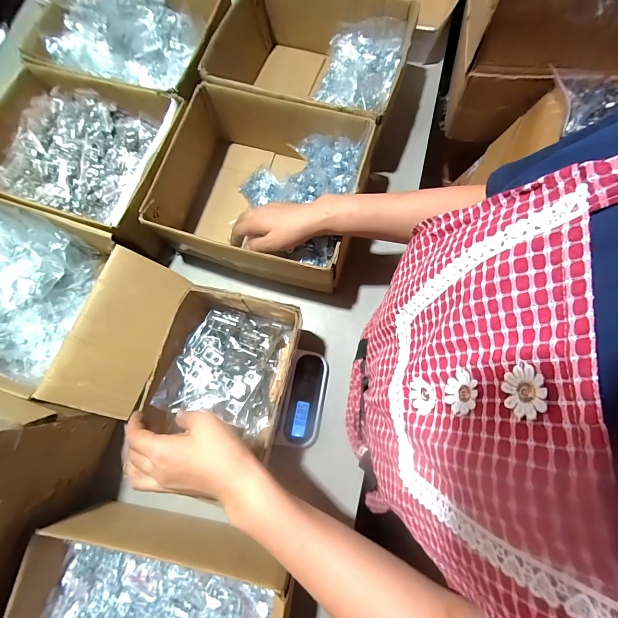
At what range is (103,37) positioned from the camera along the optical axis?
23.85 inches

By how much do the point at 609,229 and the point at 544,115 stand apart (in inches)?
18.42

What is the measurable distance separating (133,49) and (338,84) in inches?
16.47

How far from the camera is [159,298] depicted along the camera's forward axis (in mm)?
489

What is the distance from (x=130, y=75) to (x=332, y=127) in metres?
0.438

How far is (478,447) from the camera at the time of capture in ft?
0.602

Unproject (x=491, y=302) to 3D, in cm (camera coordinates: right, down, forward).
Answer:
(11.4, -0.4, 19.8)

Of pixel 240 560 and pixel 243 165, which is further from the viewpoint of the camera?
pixel 243 165

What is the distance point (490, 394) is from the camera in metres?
0.191

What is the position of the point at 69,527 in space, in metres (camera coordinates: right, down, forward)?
(-0.297, 0.271, 0.391)

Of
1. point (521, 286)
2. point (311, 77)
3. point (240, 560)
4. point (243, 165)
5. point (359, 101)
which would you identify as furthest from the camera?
point (311, 77)

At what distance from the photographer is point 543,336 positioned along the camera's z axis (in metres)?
0.170

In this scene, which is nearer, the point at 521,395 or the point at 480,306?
the point at 521,395

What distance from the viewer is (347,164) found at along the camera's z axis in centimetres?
49.4

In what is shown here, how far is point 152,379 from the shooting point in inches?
16.43

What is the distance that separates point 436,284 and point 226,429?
245 millimetres

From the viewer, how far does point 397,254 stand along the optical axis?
554mm

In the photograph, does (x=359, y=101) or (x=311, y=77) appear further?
(x=311, y=77)

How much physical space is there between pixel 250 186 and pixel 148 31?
0.400m

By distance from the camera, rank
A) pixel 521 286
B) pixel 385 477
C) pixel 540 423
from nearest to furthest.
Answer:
pixel 540 423 → pixel 521 286 → pixel 385 477

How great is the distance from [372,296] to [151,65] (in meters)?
0.638

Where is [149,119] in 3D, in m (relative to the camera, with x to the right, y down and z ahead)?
(-0.299, -0.356, 0.591)

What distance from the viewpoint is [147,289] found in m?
0.481
